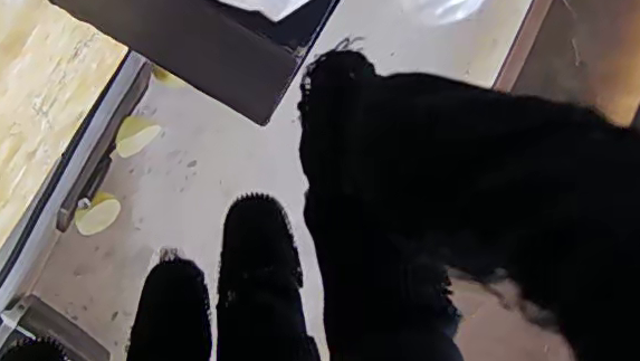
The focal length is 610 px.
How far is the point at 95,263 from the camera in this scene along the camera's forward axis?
591 mm

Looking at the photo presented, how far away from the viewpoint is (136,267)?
23.03 inches

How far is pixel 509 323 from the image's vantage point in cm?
55.1

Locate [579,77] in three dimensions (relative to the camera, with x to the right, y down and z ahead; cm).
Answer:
(24.9, -10.0, 58.9)

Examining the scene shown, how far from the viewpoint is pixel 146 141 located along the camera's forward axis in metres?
0.598

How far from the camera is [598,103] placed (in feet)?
1.906

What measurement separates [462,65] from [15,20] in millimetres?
409

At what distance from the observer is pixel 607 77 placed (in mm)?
589

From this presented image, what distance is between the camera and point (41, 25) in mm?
350

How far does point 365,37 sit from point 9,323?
43.7cm

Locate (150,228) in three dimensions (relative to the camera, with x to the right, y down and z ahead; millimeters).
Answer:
(-164, 45, 588)

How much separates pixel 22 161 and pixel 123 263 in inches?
6.81

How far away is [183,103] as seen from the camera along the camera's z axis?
600 mm

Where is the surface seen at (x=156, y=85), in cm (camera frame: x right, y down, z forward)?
(-16.5, -9.6, 60.5)

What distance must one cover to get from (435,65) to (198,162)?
24.9 cm

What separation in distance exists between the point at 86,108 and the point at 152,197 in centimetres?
11.6

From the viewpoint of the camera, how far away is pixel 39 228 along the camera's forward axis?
56.4 centimetres
